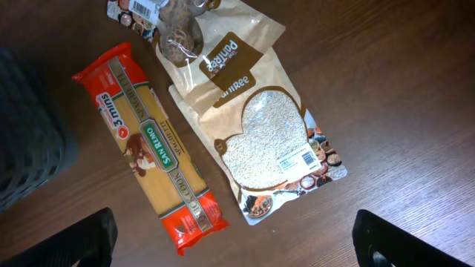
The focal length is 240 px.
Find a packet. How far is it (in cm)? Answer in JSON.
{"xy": [113, 78], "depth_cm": 34.2}
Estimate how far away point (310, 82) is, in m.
0.34
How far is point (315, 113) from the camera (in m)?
0.34
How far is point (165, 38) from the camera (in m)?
0.32
